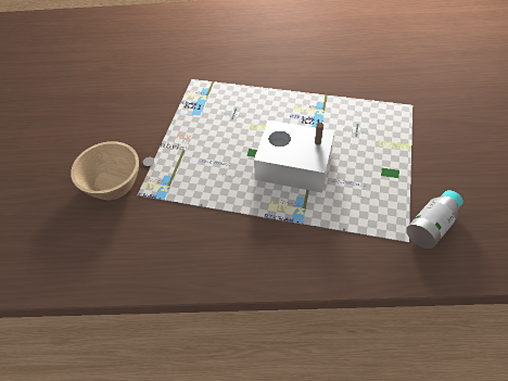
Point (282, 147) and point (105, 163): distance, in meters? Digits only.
0.30

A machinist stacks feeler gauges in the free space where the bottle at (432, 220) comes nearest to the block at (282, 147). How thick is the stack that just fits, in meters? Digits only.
0.14

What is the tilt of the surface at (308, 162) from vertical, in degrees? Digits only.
90

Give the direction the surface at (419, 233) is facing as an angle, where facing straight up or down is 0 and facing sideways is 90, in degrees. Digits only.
90

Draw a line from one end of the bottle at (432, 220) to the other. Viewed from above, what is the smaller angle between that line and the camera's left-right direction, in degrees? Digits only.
47

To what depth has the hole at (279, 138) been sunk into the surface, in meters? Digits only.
0.02

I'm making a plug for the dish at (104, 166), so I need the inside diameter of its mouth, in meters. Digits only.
0.10

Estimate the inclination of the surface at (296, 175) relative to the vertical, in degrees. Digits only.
0

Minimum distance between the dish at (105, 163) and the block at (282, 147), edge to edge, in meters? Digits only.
0.18

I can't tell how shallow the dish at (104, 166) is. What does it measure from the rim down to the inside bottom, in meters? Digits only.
0.04

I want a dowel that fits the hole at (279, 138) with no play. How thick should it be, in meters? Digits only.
0.04

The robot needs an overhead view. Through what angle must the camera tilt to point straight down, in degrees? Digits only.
37

